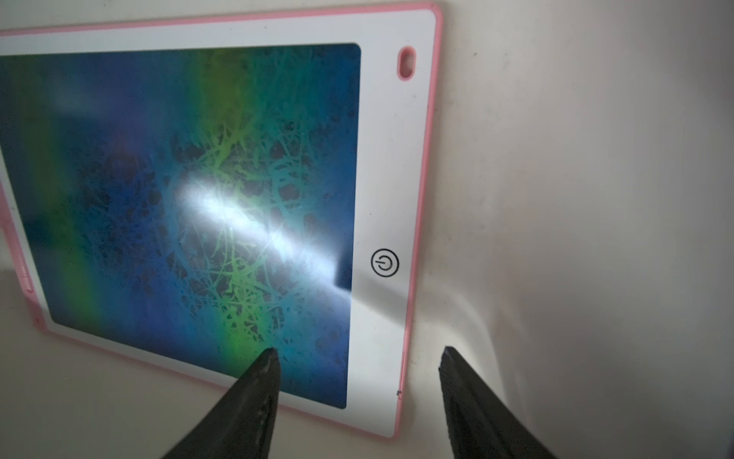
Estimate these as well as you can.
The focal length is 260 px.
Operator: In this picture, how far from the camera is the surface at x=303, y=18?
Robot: About 89 millimetres.
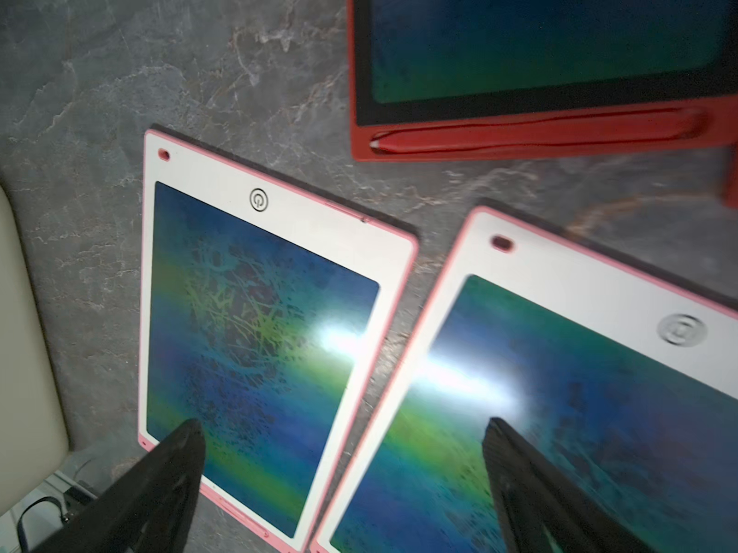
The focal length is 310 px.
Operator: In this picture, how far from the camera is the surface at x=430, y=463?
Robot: About 196 millimetres.
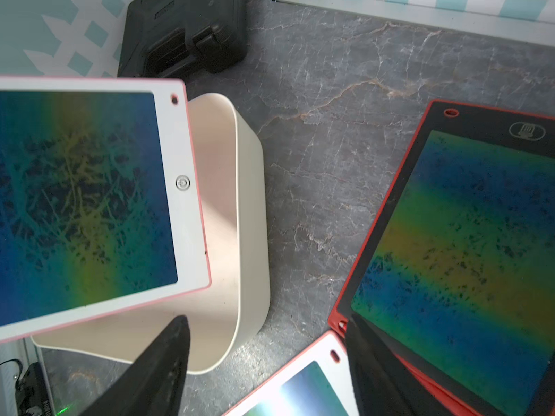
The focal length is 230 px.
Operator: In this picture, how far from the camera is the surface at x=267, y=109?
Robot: About 308 millimetres.
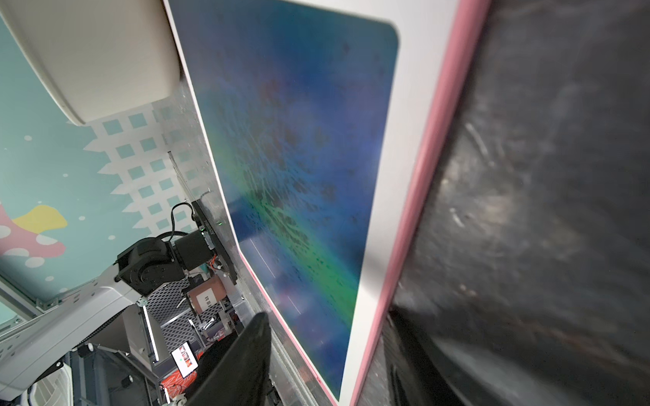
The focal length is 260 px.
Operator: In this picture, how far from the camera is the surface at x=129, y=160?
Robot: About 648 millimetres.
